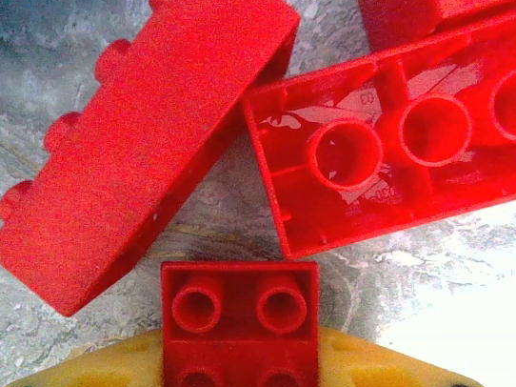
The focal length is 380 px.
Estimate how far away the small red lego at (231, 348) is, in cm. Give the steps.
Physical span ≈ 3.0 cm
Edges: (163, 348), (318, 348)
Span in the image = 318 − 163 = 155 px
Distance from the camera = focal length × physical span ÷ span in the image = 380 × 3.0 ÷ 155 = 7.4 cm
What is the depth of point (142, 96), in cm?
6.0
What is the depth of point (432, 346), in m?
0.092
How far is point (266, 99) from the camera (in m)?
0.068
